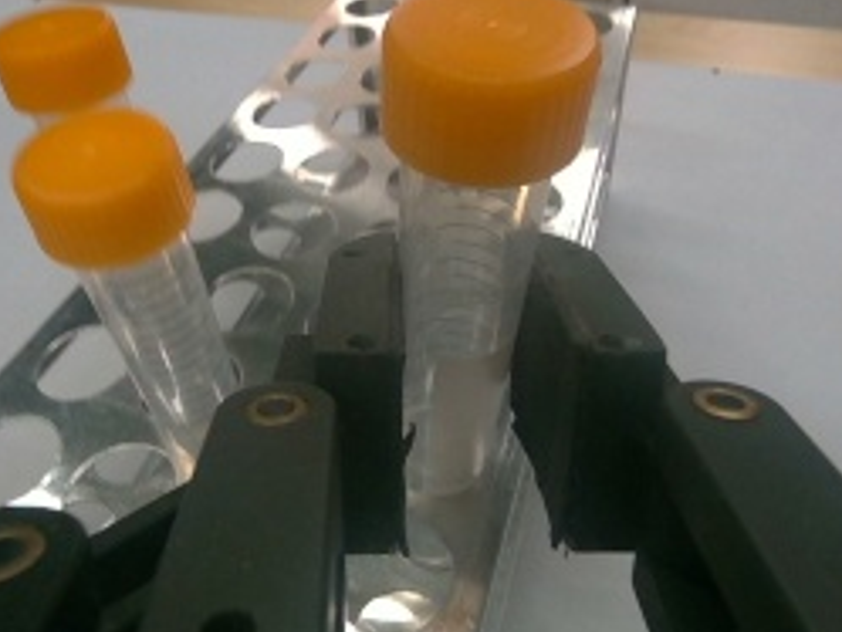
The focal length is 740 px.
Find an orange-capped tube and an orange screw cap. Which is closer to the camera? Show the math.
Orange-capped tube: pixel (488, 42), depth: about 6.0 cm
Orange screw cap: pixel (55, 49), depth: about 11.9 cm
Compare the depths: 6.0 < 11.9
Closer: orange-capped tube
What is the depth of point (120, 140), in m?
0.10
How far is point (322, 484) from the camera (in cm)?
6.1
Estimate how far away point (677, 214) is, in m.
0.28
